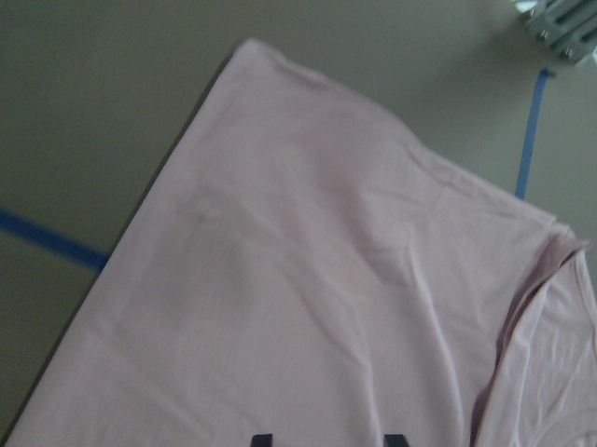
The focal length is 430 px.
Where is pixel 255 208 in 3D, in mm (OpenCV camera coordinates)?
(-27, -11, 272)

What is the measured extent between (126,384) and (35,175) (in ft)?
0.397

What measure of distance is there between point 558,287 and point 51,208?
1.188 ft

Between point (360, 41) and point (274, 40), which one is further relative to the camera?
point (360, 41)

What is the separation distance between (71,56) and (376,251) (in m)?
0.225

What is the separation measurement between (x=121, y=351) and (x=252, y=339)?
0.069 meters

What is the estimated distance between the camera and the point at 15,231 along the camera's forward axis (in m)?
0.222

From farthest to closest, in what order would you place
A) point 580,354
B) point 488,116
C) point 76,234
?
point 488,116 > point 580,354 > point 76,234

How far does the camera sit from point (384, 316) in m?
0.284

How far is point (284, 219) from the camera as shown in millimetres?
277

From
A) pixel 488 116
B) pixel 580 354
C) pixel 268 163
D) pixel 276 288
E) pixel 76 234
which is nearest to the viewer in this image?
pixel 76 234

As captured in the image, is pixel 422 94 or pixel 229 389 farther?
pixel 422 94

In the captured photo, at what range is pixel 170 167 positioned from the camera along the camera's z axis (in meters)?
0.260

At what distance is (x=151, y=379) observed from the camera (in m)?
0.225

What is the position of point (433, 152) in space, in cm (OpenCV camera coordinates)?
(10.4, -5.7, 33.7)

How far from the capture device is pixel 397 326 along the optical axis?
11.23 inches

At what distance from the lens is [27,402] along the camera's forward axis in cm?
20.5

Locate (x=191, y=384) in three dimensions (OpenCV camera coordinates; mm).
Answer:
(-57, 84, 231)

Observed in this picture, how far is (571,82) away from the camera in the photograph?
42.7 cm

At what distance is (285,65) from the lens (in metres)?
0.310

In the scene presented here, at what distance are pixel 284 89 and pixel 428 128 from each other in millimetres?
120

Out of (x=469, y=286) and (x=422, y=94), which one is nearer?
(x=469, y=286)

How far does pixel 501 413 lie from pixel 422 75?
0.858 ft
